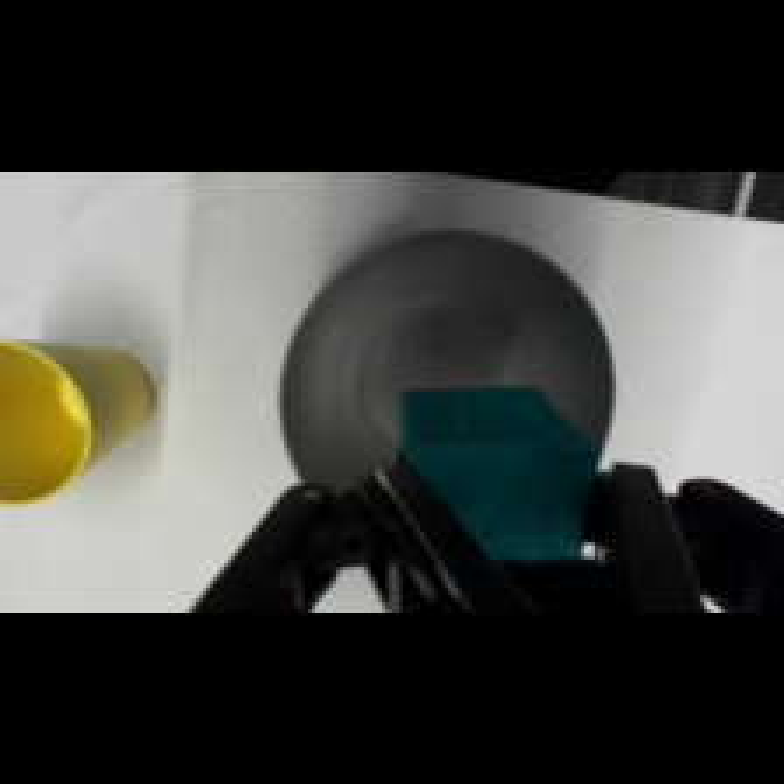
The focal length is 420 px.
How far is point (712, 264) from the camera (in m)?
0.27
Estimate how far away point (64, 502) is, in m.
0.28
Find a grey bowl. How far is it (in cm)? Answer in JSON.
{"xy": [446, 309], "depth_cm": 26.6}
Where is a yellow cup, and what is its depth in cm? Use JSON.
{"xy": [64, 411], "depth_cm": 26.6}
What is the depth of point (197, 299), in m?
0.26
